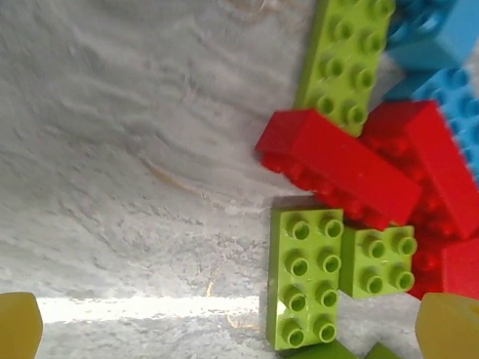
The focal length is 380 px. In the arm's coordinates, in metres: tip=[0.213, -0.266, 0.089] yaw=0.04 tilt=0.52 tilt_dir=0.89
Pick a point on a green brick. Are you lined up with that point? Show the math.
Green brick: at (303, 276)
Where the gripper would land: (167, 243)
Gap right in the picture ≈ 0.056 m
Gap up in the picture ≈ -0.016 m
Picture right, in the arm's axes = (cos(yaw), sin(yaw)) = (cos(0.04), sin(0.04)) = (0.999, 0.040)
Picture up, in the arm's axes = (-sin(yaw), cos(yaw)) = (-0.040, 0.999)
Move = gap right · picture right + gap up · picture up = 0.056 · (0.999, 0.040) + (-0.016) · (-0.040, 0.999) = (0.057, -0.014) m
Goal = tip + move = (0.213, -0.266) + (0.057, -0.014) = (0.270, -0.280) m
Length of the move = √(0.057² + (-0.014)²) = 0.059 m
Lined up (within 0.02 m)? 0.059 ≥ 0.02, so no
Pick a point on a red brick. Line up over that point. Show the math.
Red brick: at (338, 166)
Where the gripper would land: (167, 243)
Gap right in the picture ≈ 0.059 m
Gap up in the picture ≈ 0.032 m
Picture right, in the arm's axes = (cos(yaw), sin(yaw)) = (cos(0.04), sin(0.04)) = (0.999, 0.040)
Picture up, in the arm's axes = (-sin(yaw), cos(yaw)) = (-0.040, 0.999)
Move = gap right · picture right + gap up · picture up = 0.059 · (0.999, 0.040) + 0.032 · (-0.040, 0.999) = (0.058, 0.034) m
Goal = tip + move = (0.213, -0.266) + (0.058, 0.034) = (0.271, -0.232) m
Length of the move = √(0.058² + 0.034²) = 0.067 m
Already lined up (within 0.02 m)? 0.067 ≥ 0.02, so no
